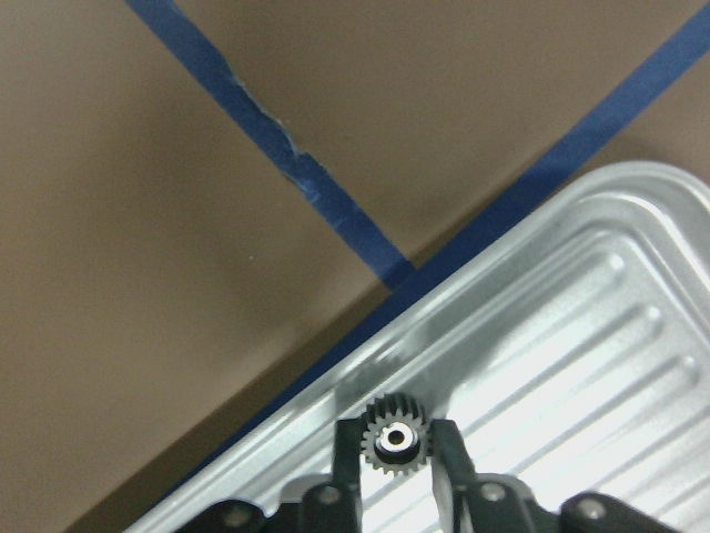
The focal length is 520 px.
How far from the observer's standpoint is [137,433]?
0.16m

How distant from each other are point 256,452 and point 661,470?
126 mm

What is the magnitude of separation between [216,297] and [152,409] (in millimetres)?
43

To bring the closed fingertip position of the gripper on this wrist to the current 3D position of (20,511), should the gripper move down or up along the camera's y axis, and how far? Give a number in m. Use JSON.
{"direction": "down", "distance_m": 0.024}

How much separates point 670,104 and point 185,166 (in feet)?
0.45

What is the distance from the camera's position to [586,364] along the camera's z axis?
154 millimetres

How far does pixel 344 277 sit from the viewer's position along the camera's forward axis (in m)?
0.15

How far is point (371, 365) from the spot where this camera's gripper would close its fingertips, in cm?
2.9

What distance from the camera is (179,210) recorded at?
15.1 centimetres

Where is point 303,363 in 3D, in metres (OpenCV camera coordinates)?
(-0.017, 0.030, 0.158)

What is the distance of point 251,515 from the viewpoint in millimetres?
106

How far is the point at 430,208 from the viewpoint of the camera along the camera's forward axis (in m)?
0.15

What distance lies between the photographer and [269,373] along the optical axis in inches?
6.27

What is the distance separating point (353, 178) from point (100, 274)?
82 mm

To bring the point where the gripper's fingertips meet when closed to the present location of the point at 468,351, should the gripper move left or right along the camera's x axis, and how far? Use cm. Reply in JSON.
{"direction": "right", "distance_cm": 2.2}

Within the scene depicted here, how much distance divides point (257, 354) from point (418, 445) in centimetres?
5.5

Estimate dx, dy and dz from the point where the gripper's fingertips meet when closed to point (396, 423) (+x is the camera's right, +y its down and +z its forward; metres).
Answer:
(-0.001, -0.014, -0.016)

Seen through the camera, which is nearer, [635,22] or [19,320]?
[635,22]

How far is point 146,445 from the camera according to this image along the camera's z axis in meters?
0.17

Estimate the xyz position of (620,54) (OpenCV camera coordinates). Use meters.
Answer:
(0.072, -0.058, 0.140)

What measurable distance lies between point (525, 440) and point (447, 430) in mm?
29

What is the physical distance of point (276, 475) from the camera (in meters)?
0.16

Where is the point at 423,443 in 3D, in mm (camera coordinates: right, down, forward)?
(18, 49, 143)
